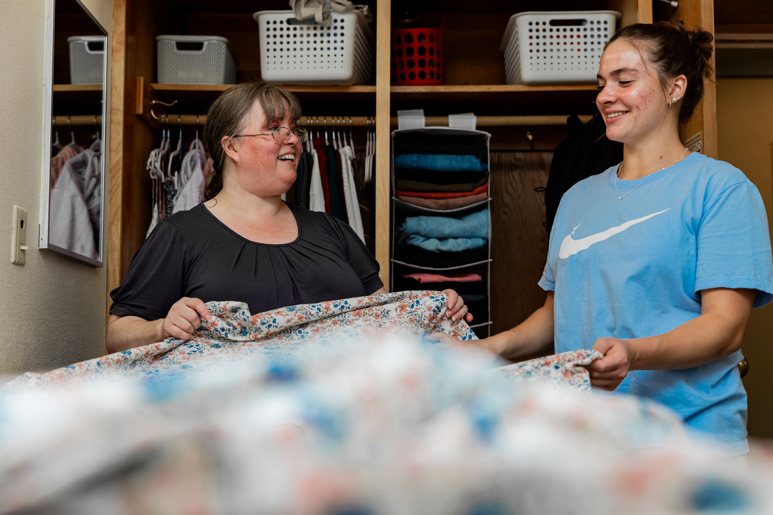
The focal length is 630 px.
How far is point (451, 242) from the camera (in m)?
2.205
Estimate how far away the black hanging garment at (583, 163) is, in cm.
211.9
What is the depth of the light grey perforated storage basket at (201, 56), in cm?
224.8
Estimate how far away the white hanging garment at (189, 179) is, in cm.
214.3
